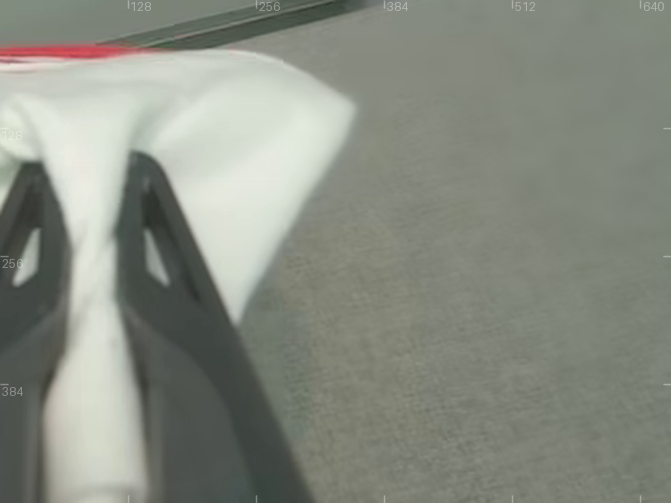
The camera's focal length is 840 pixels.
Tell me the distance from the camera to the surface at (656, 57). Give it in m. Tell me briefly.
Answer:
Around 0.366 metres.
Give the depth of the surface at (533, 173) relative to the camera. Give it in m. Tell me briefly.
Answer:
That's 0.331 metres.
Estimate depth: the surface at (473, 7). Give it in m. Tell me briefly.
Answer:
0.378 metres or so.
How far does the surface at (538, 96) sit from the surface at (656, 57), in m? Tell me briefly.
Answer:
About 0.051 metres apart.
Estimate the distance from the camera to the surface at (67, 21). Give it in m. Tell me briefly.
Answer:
It's roughly 0.647 metres from the lens.
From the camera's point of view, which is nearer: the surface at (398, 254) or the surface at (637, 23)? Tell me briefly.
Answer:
The surface at (398, 254) is nearer.
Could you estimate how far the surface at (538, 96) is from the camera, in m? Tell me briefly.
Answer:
Depth: 0.351 metres.
